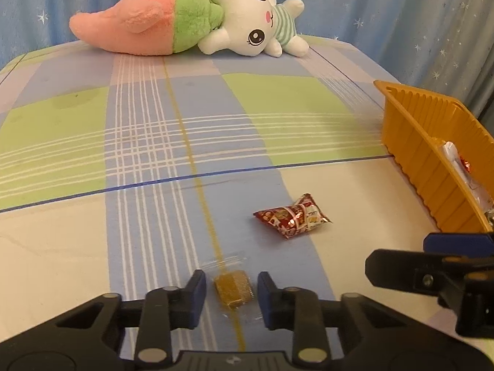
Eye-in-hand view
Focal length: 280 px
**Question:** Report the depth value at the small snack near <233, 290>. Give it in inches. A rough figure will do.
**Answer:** 6 in

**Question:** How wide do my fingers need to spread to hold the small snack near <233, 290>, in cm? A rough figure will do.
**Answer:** 2 cm

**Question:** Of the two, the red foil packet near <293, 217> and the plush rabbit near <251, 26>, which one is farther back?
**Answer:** the plush rabbit

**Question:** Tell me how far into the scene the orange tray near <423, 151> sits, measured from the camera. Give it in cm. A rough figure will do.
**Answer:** 21 cm

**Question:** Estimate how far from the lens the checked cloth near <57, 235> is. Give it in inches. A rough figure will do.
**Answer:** 7 in

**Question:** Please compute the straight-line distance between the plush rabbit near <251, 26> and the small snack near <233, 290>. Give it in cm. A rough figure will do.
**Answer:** 36 cm

